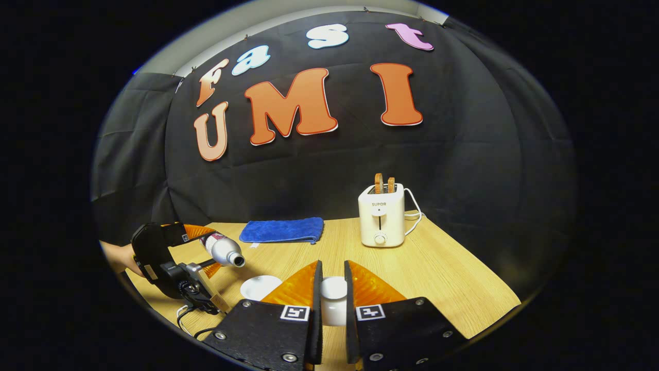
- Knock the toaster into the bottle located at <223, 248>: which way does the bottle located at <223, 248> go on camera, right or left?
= left
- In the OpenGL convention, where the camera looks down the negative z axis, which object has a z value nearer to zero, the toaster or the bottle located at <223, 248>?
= the bottle
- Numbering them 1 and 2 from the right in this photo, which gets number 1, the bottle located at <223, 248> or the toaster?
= the toaster
